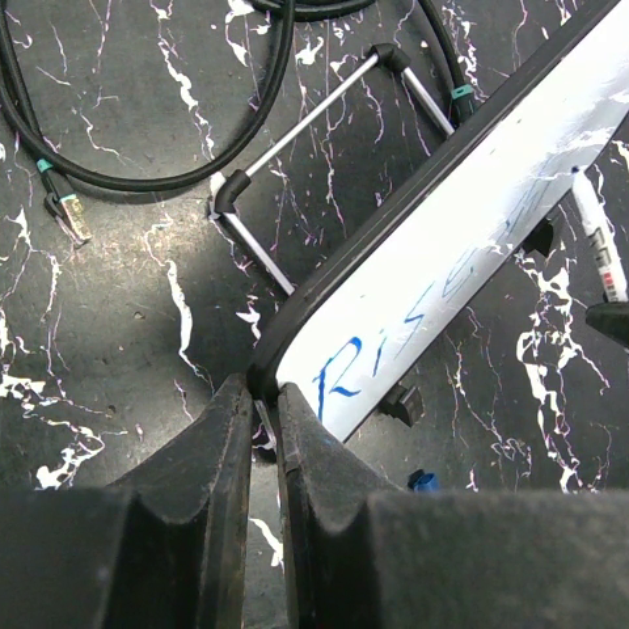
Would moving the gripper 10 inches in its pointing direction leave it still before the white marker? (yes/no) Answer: no
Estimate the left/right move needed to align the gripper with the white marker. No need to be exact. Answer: 6 inches to the right
